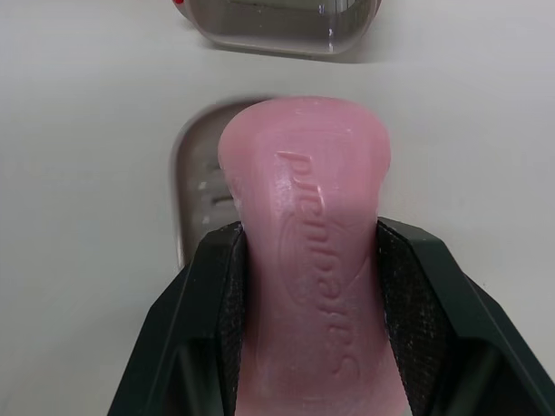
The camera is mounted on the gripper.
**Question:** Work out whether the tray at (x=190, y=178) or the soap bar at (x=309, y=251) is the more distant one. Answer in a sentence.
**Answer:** That would be the tray.

